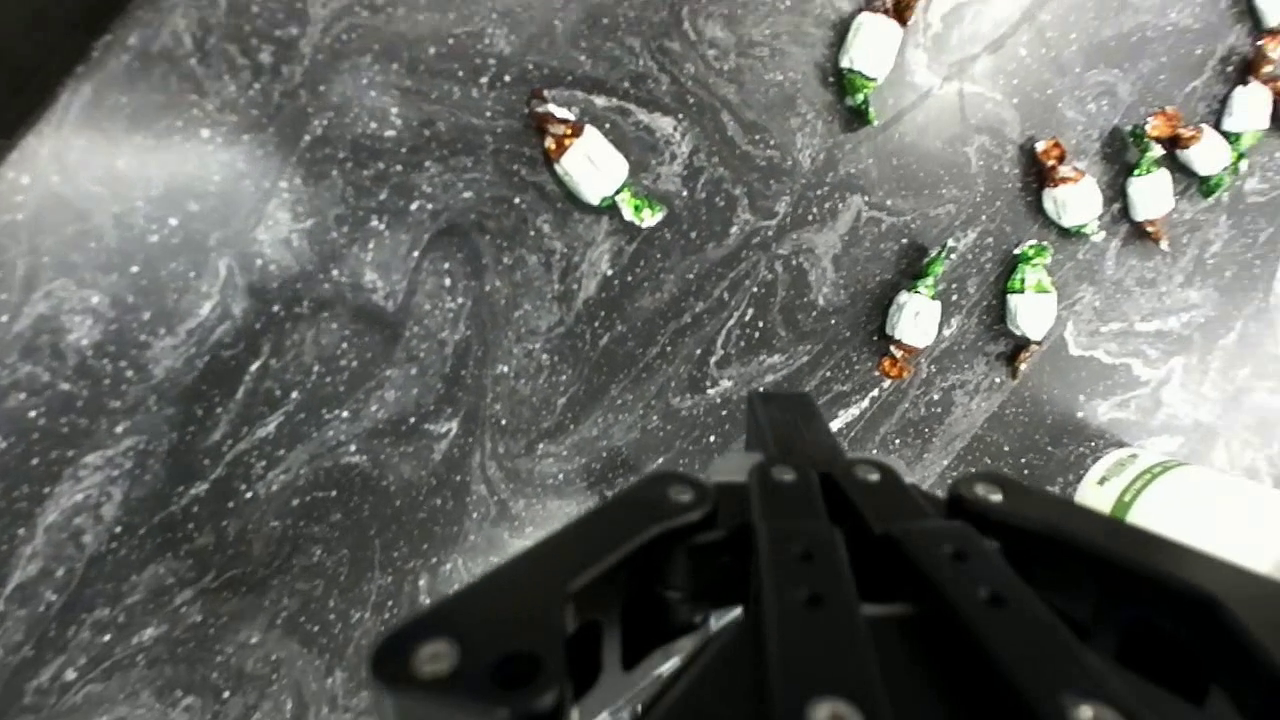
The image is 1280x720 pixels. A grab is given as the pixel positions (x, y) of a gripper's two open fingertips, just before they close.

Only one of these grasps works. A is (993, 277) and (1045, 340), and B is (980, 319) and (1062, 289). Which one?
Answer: B

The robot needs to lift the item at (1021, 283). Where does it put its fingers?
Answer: [[978, 312], [1060, 307]]

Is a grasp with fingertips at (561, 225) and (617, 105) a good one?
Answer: Yes

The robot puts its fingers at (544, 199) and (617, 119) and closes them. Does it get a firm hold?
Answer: Yes

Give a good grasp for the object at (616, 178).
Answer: [[544, 207], [630, 124]]

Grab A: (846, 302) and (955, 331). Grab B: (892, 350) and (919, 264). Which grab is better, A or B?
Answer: A

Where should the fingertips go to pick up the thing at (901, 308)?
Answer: [[878, 254], [934, 369]]

